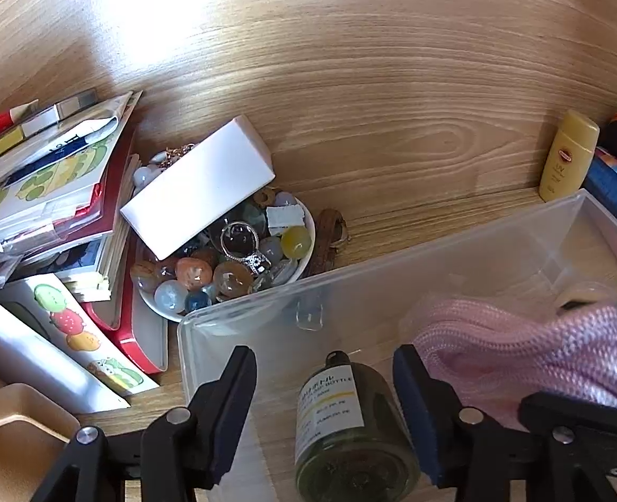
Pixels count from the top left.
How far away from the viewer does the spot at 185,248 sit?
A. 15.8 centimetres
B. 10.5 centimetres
A
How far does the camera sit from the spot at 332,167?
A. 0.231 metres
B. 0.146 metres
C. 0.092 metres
A
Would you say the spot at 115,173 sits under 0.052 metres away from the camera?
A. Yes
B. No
B
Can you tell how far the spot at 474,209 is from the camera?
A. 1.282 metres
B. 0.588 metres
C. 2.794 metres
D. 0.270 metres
D
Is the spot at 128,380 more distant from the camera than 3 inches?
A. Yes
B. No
A
